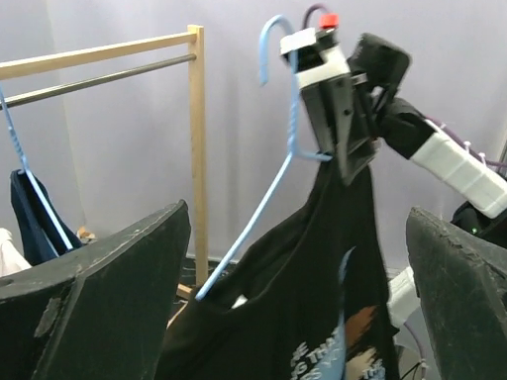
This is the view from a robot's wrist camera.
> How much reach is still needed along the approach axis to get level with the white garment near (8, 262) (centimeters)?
7.6 centimeters
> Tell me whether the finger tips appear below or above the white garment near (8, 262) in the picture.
Above
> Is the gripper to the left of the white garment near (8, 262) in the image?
No
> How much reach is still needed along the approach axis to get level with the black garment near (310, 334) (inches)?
1.3 inches
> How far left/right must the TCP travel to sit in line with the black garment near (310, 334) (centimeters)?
Right: 1.2 centimeters
